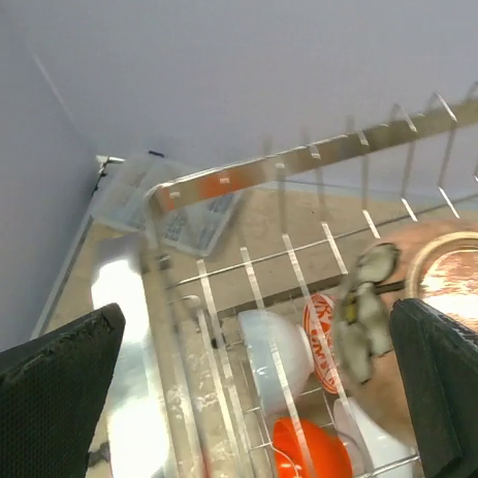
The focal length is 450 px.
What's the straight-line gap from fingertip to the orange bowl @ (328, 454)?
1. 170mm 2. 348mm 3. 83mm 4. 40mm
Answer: 2
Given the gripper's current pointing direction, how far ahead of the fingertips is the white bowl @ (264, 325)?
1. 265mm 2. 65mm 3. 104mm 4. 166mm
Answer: 4
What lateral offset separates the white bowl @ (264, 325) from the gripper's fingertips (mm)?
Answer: 17mm to the left
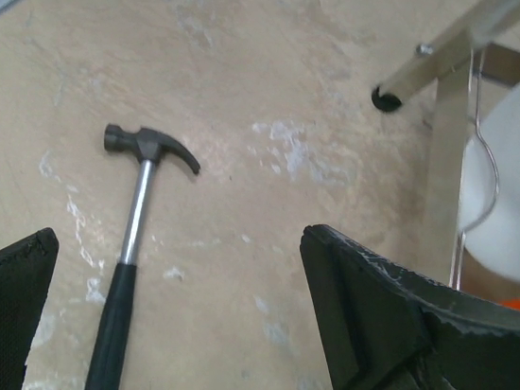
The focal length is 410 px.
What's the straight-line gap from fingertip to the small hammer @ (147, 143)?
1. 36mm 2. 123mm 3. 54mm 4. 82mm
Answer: 2
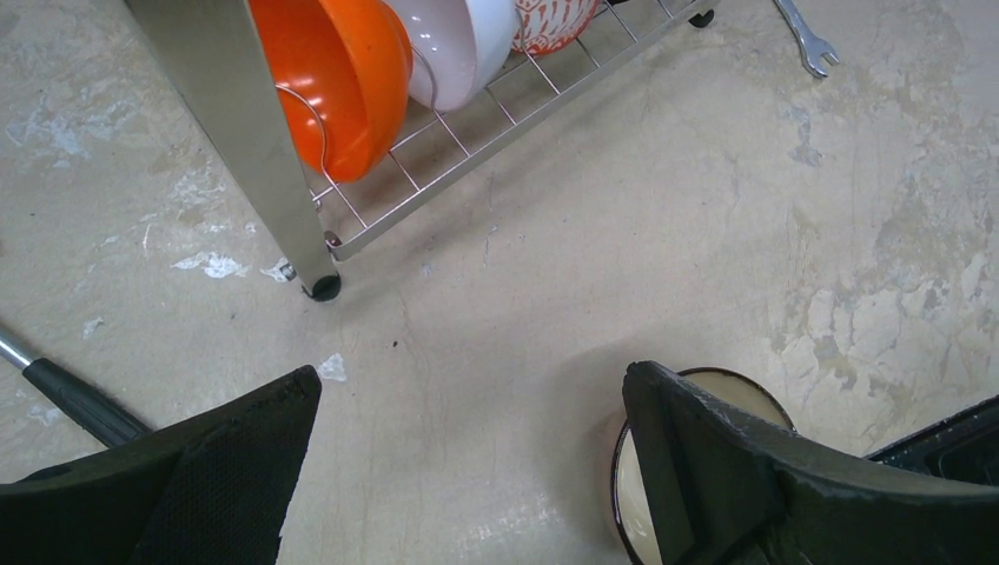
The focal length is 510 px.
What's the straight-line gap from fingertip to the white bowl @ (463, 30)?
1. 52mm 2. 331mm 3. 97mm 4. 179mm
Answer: 4
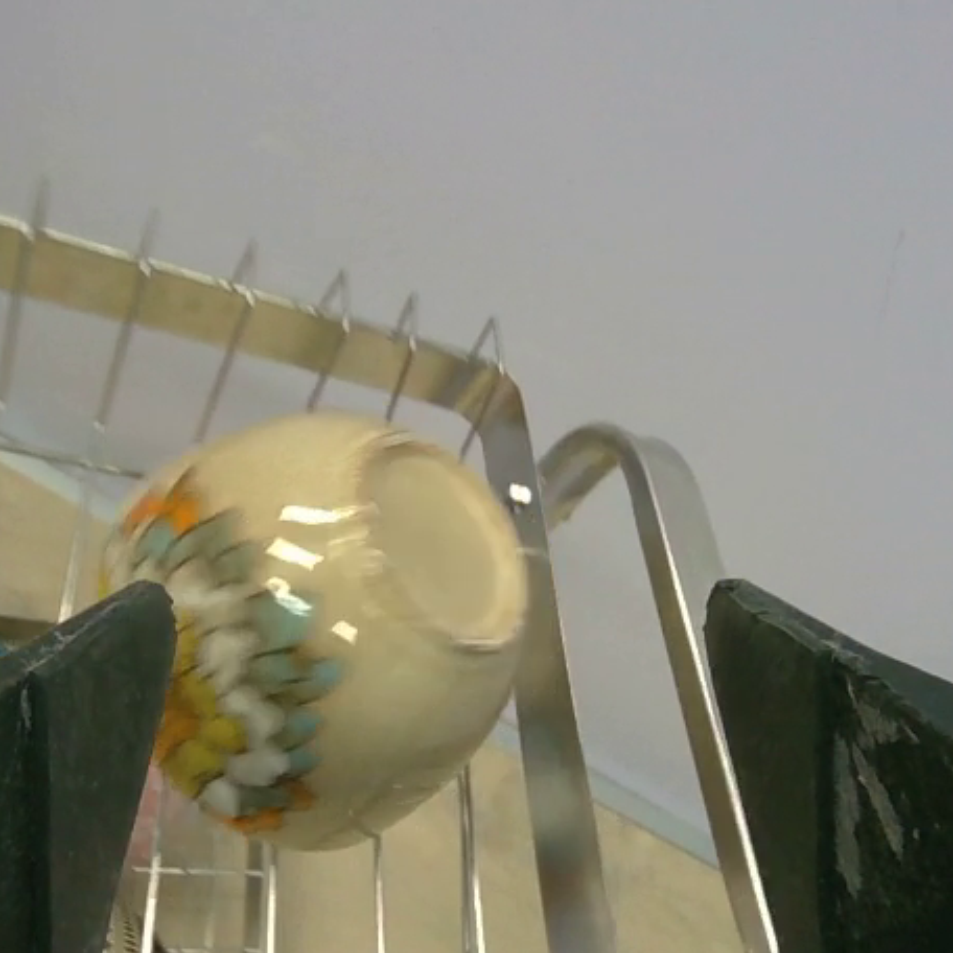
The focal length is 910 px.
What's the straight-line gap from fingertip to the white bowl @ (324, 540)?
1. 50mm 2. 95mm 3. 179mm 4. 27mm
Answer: 1
